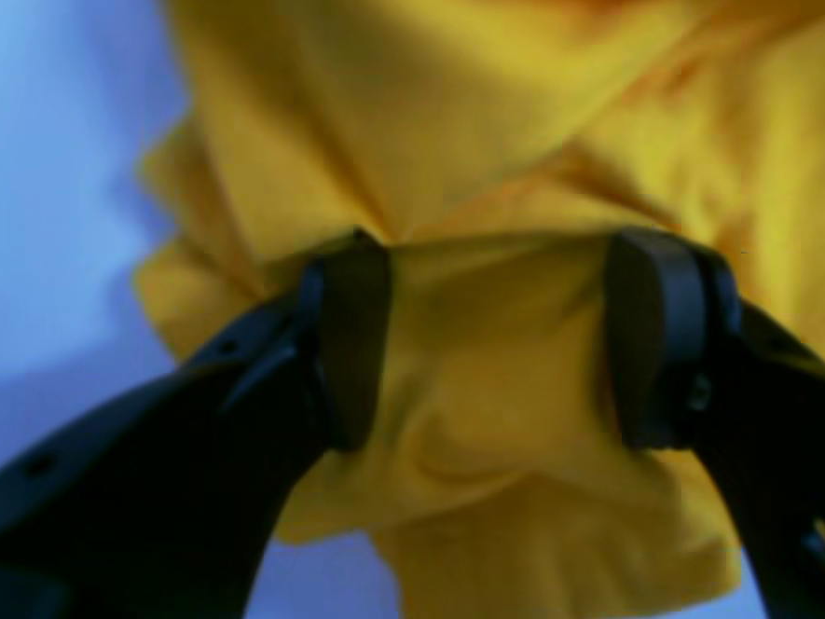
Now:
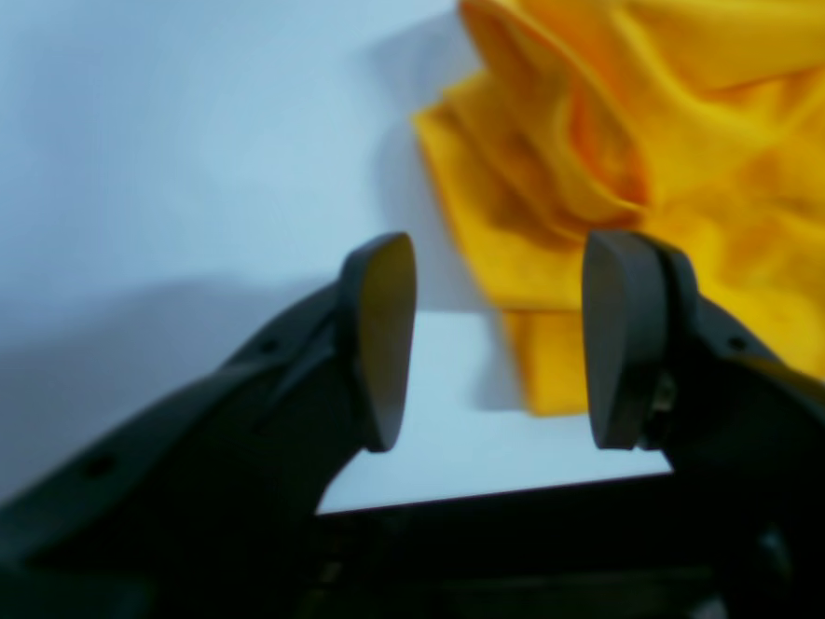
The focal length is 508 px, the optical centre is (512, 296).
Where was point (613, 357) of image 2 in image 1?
on the gripper
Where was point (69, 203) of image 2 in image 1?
out of view
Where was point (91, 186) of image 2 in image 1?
out of view
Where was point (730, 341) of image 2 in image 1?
on the gripper
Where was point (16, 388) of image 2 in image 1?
out of view
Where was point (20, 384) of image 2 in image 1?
out of view
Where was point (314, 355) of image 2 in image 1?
on the gripper
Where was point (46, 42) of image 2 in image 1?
out of view
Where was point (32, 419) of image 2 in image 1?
out of view
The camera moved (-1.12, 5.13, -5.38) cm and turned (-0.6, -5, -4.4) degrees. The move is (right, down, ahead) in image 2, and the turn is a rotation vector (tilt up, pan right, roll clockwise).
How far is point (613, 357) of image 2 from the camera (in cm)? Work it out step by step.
In image 1: it moves with the camera, so can't triangulate
Depth by eye ≈ 9.2 cm
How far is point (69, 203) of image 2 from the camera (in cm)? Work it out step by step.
In image 1: out of view, so can't triangulate
Depth by eye ≈ 22.7 cm
